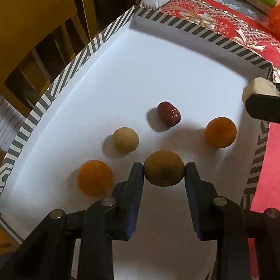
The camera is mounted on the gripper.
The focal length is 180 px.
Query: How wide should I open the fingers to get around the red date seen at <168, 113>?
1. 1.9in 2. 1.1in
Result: 2
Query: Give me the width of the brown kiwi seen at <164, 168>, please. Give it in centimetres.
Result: 2.7cm.
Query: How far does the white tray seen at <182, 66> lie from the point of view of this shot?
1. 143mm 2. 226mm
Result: 2
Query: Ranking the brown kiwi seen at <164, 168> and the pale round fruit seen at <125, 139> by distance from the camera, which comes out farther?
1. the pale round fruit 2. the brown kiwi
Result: 1
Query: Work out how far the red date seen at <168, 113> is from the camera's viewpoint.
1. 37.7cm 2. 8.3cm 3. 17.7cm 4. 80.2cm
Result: 3
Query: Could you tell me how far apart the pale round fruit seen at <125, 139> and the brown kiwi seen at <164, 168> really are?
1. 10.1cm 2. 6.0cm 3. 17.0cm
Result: 2
